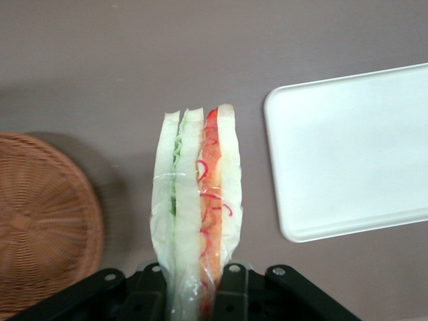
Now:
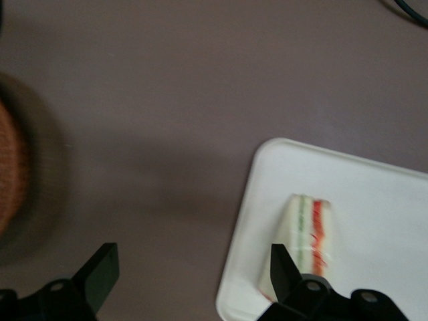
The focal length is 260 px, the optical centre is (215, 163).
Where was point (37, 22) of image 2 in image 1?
[48, 79]
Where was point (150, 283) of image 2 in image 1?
hidden
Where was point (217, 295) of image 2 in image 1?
[280, 225]
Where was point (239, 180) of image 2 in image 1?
[259, 132]
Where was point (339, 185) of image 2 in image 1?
[332, 104]
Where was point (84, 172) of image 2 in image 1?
[138, 181]
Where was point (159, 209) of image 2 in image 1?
hidden
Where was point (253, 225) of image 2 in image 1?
[284, 161]
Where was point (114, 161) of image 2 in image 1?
hidden
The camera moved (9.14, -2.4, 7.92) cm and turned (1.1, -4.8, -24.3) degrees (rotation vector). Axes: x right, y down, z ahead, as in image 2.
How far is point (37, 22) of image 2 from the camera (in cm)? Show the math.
Same point in image 1: (48, 79)
Lens distortion: small
With the camera's turn undone = (48, 79) rotated by (-1.1, 4.8, 24.3) degrees = (123, 34)
Disparity in x = 123 − 37 = 86 px
Pixels from centre = 123 − 215 = -92 px
Depth = (focal length × move right − pixels from centre × move ahead) ÷ disparity = (260 × 9.14 − (-92) × 7.92) ÷ 86 = (2376.4 − (-728.64)) ÷ 86 = 3105.04 ÷ 86 = 36.1 cm
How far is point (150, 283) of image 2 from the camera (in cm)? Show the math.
Same point in image 1: hidden, so can't triangulate
Depth ≈ 37.4 cm
